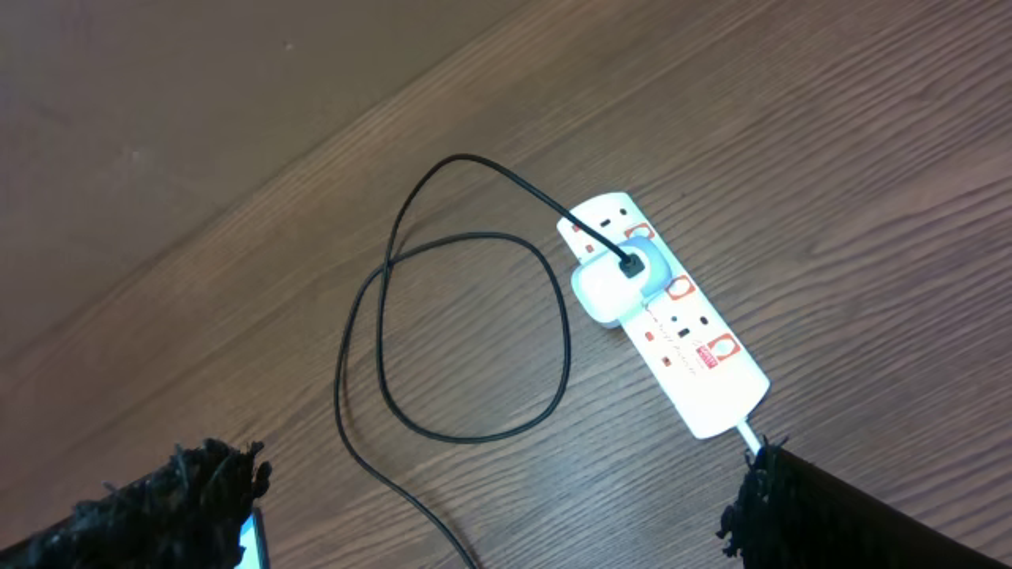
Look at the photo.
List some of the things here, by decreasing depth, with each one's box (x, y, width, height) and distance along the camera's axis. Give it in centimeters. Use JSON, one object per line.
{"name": "white power plug", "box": [572, 236, 100, 91], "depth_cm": 38.0}
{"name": "white power strip", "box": [557, 193, 213, 259], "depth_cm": 36.4}

